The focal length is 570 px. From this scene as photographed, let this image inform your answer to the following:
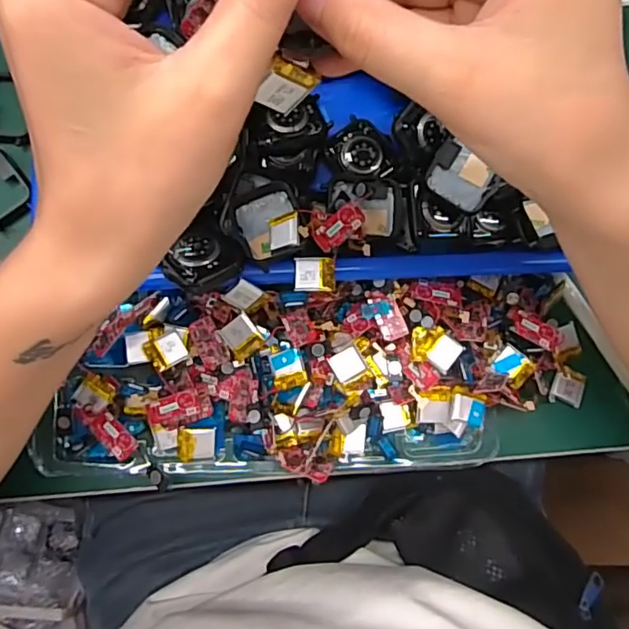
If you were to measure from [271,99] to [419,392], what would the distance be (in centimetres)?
18.1

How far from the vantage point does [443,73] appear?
0.163 metres

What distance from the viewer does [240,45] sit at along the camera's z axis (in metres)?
0.149

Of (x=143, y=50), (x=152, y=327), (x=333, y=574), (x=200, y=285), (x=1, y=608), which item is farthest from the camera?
(x=1, y=608)

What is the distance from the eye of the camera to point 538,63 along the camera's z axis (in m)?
0.160

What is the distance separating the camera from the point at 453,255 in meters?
0.337

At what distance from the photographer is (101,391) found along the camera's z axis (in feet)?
1.060

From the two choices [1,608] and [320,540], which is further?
[1,608]

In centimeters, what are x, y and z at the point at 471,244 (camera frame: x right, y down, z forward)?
(9.2, -4.1, 33.7)

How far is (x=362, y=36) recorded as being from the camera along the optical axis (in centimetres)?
16.2

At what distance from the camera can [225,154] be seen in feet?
0.542

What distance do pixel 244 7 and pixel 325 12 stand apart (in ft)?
0.107

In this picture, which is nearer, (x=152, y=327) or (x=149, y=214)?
(x=149, y=214)

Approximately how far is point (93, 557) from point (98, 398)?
0.271 metres

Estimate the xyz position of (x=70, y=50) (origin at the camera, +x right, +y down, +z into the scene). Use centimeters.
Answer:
(-6.0, -6.4, 14.0)

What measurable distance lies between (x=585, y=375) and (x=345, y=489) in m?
0.260

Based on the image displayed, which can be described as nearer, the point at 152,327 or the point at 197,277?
the point at 197,277

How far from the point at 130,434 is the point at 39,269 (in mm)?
170

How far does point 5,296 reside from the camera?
0.186 meters

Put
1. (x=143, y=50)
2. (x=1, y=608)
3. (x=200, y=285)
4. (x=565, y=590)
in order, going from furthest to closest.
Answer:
(x=1, y=608), (x=565, y=590), (x=200, y=285), (x=143, y=50)

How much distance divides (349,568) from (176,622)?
0.362 feet

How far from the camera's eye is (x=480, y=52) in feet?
0.525

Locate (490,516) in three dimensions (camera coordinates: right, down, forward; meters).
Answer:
(0.132, 0.152, 0.432)
